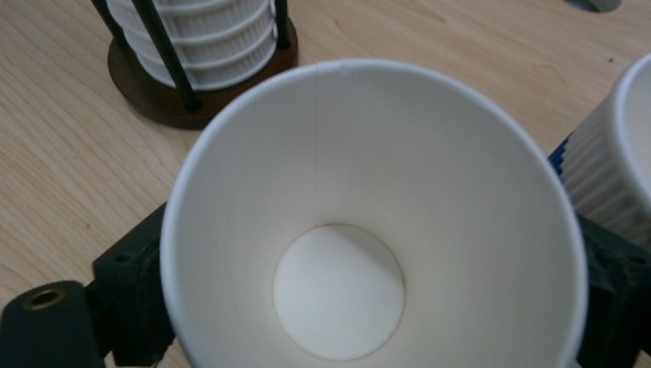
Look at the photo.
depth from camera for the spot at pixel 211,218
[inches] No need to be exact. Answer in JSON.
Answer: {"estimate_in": 3}
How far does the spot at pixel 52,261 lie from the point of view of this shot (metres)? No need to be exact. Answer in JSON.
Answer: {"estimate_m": 0.15}
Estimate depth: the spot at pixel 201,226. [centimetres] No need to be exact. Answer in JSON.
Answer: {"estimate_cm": 7}
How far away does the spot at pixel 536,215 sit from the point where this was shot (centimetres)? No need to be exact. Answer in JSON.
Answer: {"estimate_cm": 7}
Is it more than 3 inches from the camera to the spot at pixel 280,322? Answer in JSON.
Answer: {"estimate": true}
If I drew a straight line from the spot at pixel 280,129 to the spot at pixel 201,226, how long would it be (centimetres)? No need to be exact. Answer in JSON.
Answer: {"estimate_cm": 3}
